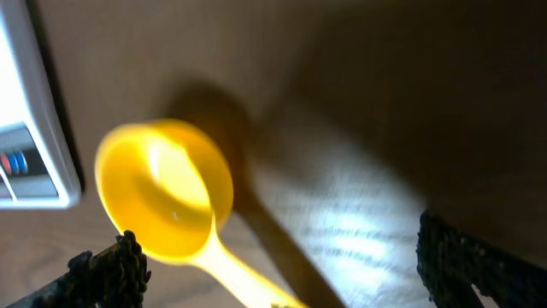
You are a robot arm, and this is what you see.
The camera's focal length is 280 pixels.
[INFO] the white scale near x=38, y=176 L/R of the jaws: left
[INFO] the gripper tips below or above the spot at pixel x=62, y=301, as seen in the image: above
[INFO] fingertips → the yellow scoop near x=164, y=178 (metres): 0.08
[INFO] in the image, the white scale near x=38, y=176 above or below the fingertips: above
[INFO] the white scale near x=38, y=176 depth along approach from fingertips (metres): 0.10
